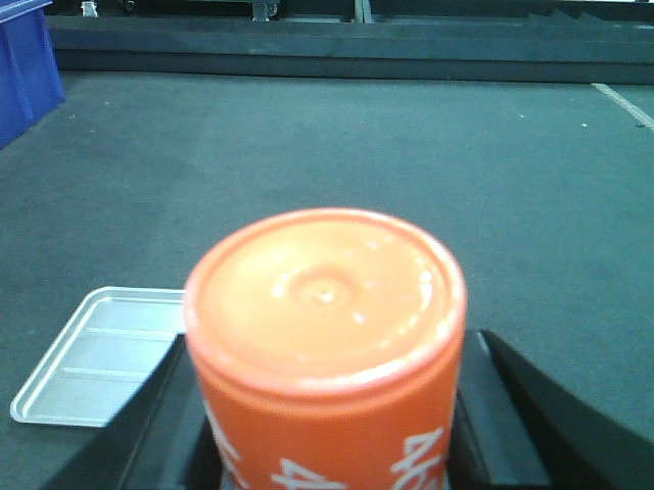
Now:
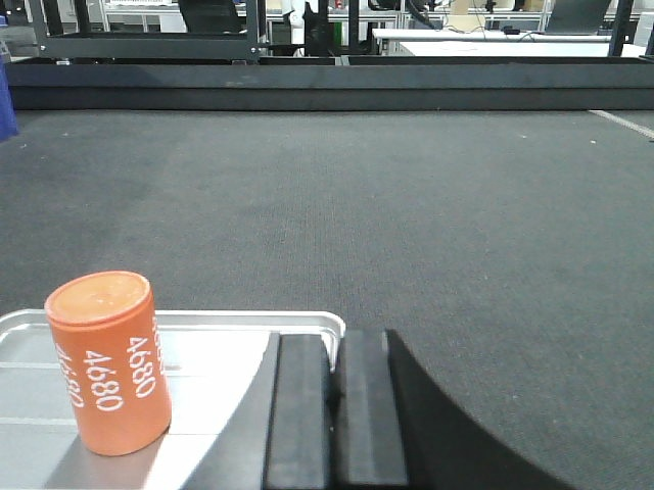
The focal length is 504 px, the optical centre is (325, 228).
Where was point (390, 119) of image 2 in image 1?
[401, 91]
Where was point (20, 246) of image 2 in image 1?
[91, 225]
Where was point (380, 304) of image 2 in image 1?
hidden
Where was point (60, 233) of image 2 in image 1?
[120, 213]
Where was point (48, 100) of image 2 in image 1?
[86, 62]
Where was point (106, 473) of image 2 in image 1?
hidden
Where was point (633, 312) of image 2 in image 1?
[567, 304]
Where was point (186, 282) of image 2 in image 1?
hidden
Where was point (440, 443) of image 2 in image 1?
on the gripper
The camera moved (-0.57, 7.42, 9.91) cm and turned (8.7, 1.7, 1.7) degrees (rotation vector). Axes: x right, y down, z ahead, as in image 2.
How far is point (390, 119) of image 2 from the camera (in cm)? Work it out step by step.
Match in image 1: (401, 91)
Lens distortion: small
Without the rotation = (401, 91) rotated by (-8.7, -1.7, -1.7) degrees = (381, 169)
Disparity in y = 169 - 119 = 50 px
Pixels from centre = 169 - 228 = -59 px
Depth = (focal length * move down - pixels from centre * move ahead) / disparity = (504 * 7.42 - (-59) * 9.91) / 50 = (3739.68 - (-584.69)) / 50 = 4324.37 / 50 = 86.5 cm
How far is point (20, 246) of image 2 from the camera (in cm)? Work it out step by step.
Match in image 1: (91, 225)
Lens distortion: small
Without the rotation = (91, 225) rotated by (-8.7, -1.7, -1.7) degrees = (71, 310)
Disparity in y = 310 - 246 = 64 px
Pixels from centre = 310 - 228 = 82 px
Depth = (focal length * move down - pixels from centre * move ahead) / disparity = (504 * 7.42 - 82 * 9.91) / 64 = (3739.68 - 812.62) / 64 = 2927.06 / 64 = 45.7 cm
